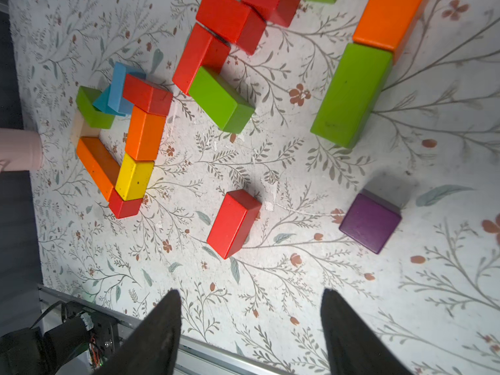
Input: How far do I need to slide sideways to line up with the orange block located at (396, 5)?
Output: 8.5 cm right to line up with the orange block located at (396, 5).
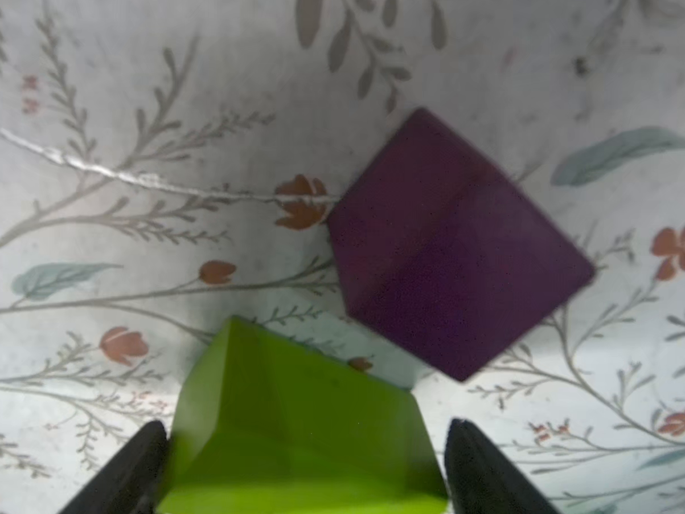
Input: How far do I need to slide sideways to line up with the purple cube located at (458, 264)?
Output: 2.1 cm right to line up with the purple cube located at (458, 264).
